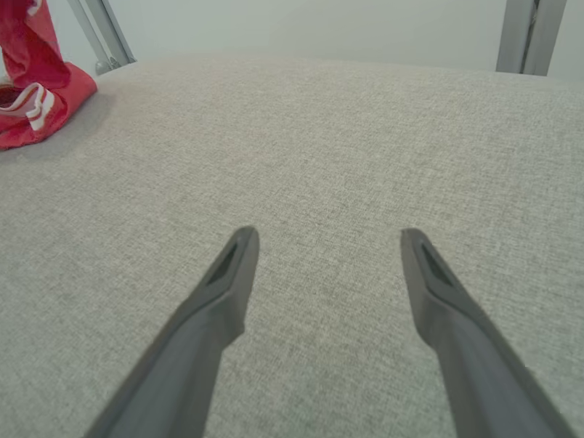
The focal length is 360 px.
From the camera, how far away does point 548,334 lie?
0.118 m

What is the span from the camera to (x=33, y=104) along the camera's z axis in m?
0.341

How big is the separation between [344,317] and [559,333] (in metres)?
0.074

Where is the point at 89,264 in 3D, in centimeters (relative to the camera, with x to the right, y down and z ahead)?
(-10.8, 2.4, 20.1)

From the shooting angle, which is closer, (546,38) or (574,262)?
(574,262)

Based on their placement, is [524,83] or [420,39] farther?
[420,39]

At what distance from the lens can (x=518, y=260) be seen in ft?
0.459

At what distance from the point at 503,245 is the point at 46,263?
0.237 metres

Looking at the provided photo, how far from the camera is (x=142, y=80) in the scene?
421 millimetres

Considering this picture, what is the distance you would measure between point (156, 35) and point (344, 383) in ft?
3.201

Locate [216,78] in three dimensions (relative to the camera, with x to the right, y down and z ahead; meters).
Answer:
(-0.079, -0.148, 0.377)

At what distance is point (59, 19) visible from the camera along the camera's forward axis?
2.911 ft

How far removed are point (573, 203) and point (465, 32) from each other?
0.478 meters

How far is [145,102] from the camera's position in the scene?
357 millimetres

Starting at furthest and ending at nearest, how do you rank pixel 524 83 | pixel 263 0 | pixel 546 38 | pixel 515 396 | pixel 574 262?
pixel 263 0, pixel 546 38, pixel 524 83, pixel 574 262, pixel 515 396

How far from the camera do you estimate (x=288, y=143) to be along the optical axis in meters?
0.242

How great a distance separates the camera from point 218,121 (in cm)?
28.8

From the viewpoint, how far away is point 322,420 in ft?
0.383

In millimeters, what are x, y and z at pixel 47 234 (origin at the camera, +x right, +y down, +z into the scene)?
(-150, 10, 230)

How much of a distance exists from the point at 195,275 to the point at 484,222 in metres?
0.136

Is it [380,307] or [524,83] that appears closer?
[380,307]

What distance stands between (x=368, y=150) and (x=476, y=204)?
0.073 meters

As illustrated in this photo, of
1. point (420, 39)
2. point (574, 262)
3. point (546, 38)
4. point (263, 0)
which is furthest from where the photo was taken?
point (263, 0)
